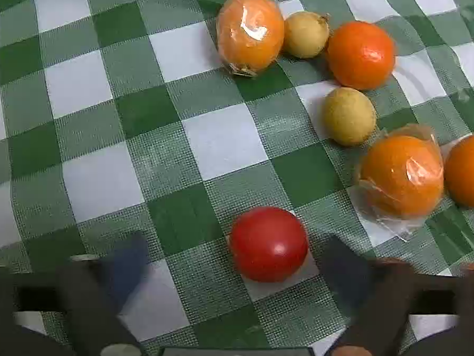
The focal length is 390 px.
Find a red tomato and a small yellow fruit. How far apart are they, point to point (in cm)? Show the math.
Red tomato: pixel (268, 241), depth ≈ 14.6 cm
Small yellow fruit: pixel (347, 110), depth ≈ 17.9 cm
Difference across the image ≈ 6.6 cm
Depth difference = 17.9 - 14.6 = 3.3 cm
Distance = sqrt(difference across the image^2 + depth difference^2) = sqrt(6.6^2 + 3.3^2) = 7.4 cm
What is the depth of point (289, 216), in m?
0.154
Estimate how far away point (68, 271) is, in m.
0.087
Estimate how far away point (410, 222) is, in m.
0.175
